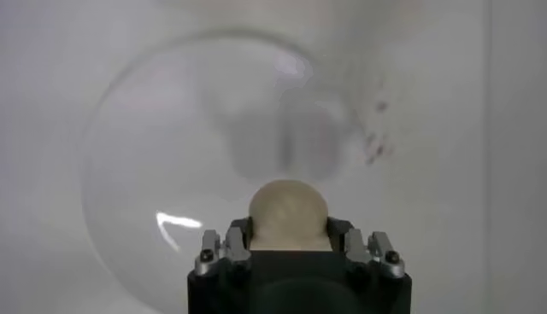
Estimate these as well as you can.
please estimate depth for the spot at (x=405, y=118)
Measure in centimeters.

35.3 cm

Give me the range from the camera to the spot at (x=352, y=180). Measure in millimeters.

346 mm

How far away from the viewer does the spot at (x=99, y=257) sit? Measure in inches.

12.4 in

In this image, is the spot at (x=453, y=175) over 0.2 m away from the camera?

yes

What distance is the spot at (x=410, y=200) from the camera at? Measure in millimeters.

356 mm

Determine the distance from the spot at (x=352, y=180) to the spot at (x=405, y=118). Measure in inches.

4.1 in

